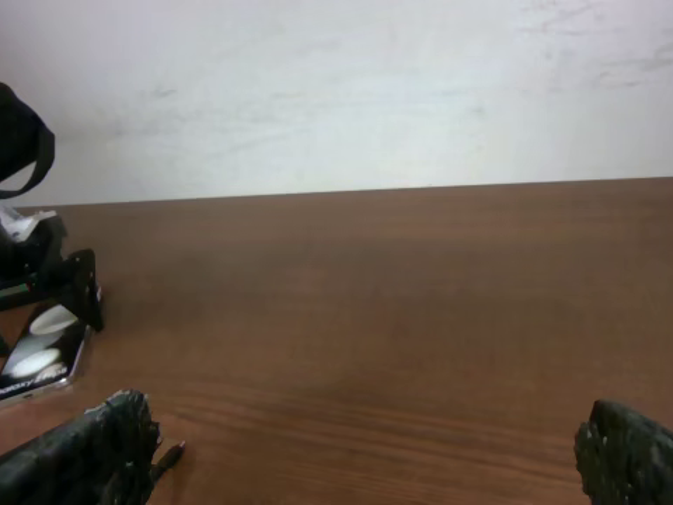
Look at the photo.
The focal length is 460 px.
Q: How far must the jaws travel forward to reach the level of the phone located at (x=37, y=371)? I need it in centimeters. Round it.
A: About 25 cm, forward only.
Q: To get my fingers lined up with the phone located at (x=37, y=371), which way and how far do I move sideways? I need it in centimeters. Round it.
A: I'd say 30 cm to the left.
